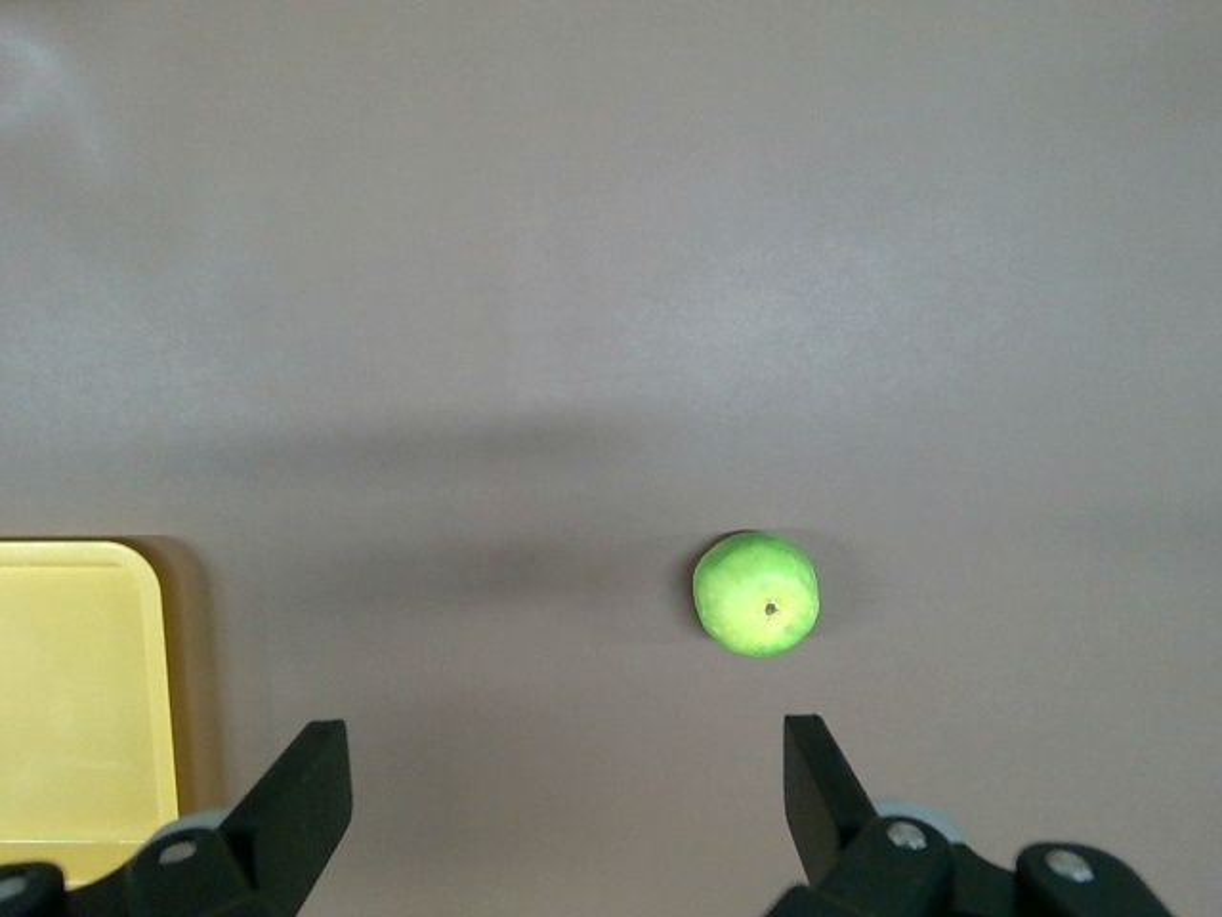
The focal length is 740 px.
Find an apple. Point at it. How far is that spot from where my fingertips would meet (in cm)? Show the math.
Where the fingertips would meet: at (566, 730), depth ≈ 16.4 cm
Apple: at (758, 595), depth ≈ 44.5 cm
Ahead = object depth - fingertip depth = 44.5 - 16.4 = 28.1 cm
Right of the fingertips ≈ 9.7 cm
Down from the fingertips ≈ 2.1 cm
Distance = √(ahead² + right² + down²) = √(28.1² + 9.7² + 2.1²) = 29.8 cm
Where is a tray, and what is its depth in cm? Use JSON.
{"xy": [77, 690], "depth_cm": 54.1}
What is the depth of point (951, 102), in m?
0.466
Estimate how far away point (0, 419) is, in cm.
52.4
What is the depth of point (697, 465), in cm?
50.3
